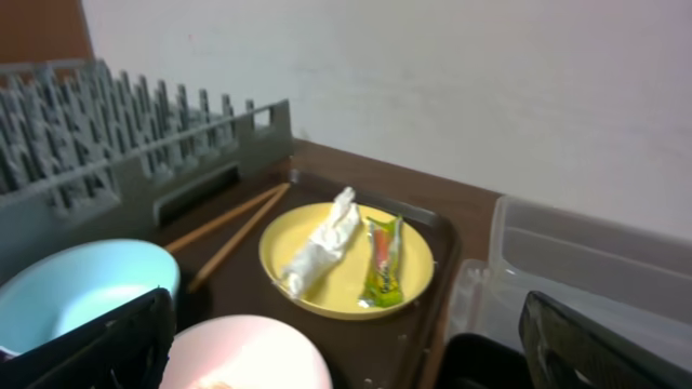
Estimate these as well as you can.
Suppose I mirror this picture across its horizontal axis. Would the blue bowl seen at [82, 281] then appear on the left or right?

left

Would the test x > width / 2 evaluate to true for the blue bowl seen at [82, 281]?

no

